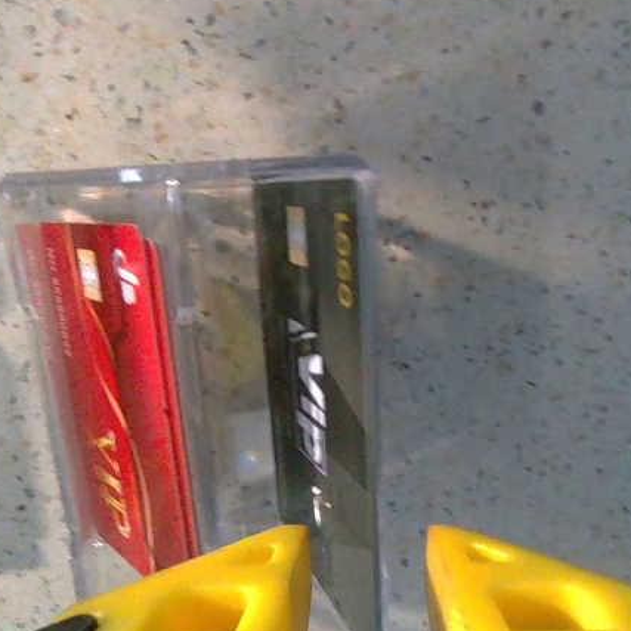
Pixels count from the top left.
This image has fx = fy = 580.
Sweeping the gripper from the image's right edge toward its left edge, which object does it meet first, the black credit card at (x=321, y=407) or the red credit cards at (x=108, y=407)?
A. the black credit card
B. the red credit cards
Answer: A
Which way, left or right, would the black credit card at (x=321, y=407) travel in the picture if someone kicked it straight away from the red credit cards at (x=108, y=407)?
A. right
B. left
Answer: A
